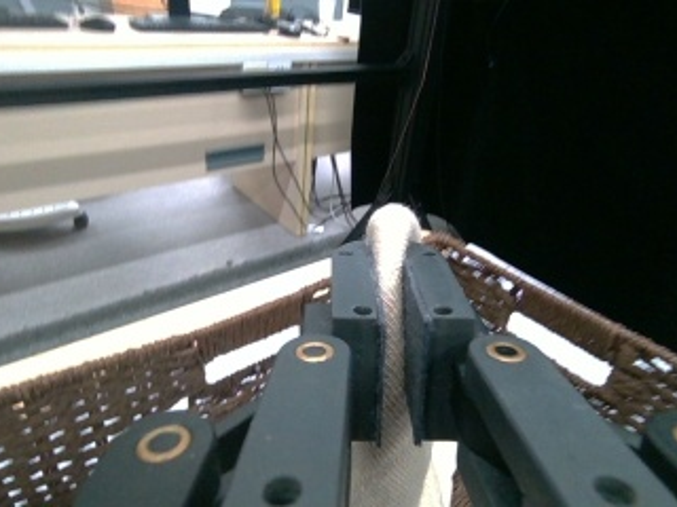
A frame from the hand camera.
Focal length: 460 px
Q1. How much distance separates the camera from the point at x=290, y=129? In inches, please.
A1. 65.4

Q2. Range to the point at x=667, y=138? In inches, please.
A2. 42.7

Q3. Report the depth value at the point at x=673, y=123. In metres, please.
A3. 1.069

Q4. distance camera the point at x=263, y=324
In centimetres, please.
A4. 32.1

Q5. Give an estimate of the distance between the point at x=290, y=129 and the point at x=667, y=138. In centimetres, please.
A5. 112.8

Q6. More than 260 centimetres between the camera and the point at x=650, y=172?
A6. Nope.

